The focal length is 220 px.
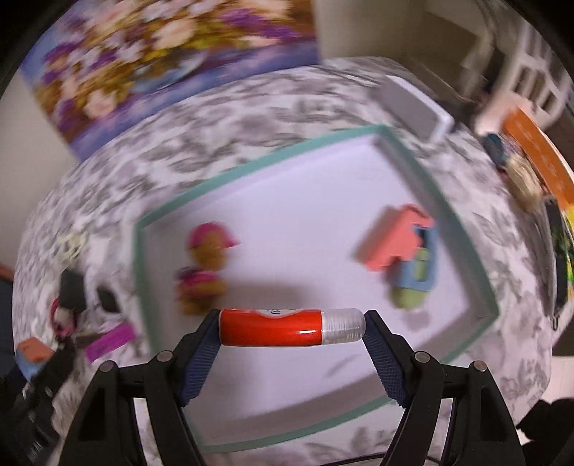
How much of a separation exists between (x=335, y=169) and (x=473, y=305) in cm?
19.6

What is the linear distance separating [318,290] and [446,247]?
13.2 centimetres

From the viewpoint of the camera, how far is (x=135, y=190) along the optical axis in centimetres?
24.0

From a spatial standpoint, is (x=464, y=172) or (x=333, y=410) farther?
(x=464, y=172)

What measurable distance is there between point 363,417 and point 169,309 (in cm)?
20.0

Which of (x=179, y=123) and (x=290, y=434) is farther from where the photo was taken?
(x=179, y=123)

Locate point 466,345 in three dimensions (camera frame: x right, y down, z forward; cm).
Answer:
(14.1, 7.5, 12.4)

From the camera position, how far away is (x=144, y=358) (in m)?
0.171

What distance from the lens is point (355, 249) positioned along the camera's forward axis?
0.183 m

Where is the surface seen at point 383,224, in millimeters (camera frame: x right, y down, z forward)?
(85, -26, 189)

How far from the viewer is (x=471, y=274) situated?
0.501 feet

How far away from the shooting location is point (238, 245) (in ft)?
0.642

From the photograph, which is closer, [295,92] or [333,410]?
[333,410]

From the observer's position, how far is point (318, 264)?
0.183 metres

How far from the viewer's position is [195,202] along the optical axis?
0.203 m

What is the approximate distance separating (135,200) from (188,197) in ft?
0.377

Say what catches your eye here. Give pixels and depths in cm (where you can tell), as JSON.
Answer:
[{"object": "tray", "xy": [138, 272], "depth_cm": 17.3}, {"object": "purple tube", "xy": [109, 340]}, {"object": "clear cap", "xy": [343, 327]}]

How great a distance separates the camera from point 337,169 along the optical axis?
212 millimetres
